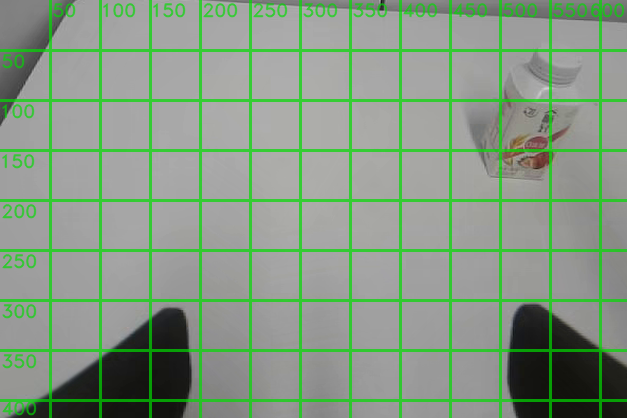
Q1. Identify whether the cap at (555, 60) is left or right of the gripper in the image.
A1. Right.

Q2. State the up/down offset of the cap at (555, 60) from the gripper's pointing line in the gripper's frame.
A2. 21 millimetres up.

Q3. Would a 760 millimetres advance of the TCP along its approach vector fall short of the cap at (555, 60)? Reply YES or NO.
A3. NO.

